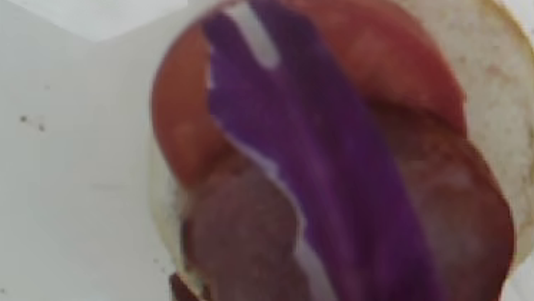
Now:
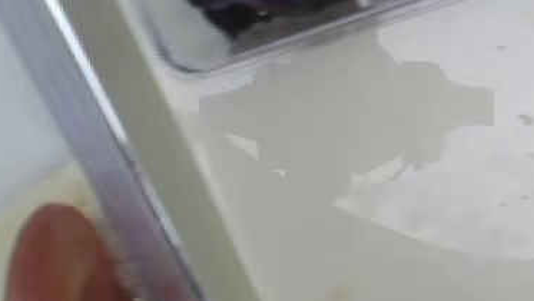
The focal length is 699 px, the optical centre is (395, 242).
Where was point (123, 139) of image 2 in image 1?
out of view
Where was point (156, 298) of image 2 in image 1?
out of view
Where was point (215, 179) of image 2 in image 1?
out of view
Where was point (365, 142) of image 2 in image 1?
out of view
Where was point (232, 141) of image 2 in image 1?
out of view
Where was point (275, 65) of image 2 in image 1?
out of view
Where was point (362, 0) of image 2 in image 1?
out of view
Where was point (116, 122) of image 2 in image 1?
out of view
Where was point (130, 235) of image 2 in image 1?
out of view
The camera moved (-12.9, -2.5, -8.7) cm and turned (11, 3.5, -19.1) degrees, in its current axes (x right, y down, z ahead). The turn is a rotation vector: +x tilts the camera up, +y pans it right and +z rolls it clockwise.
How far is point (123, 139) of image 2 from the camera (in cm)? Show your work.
In image 1: out of view, so can't triangulate
Depth by eye: about 20.4 cm
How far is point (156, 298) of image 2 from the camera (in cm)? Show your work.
In image 1: out of view, so can't triangulate
Depth by eye: about 20.2 cm
